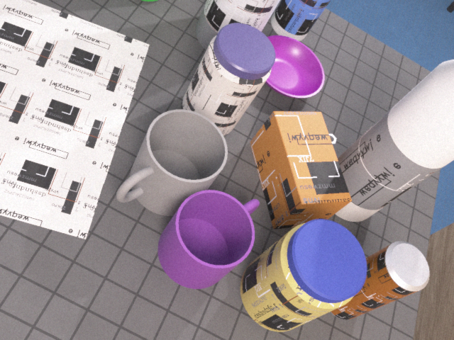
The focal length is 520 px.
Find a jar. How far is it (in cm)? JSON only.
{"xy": [303, 275], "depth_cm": 48.0}
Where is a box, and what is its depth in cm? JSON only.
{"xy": [299, 168], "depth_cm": 60.8}
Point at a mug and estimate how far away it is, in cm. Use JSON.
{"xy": [206, 238], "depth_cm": 60.7}
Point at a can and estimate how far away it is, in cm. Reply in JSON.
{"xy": [388, 279], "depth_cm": 52.1}
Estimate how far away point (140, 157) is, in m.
0.561
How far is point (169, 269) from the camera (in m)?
0.561
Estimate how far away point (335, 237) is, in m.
0.513
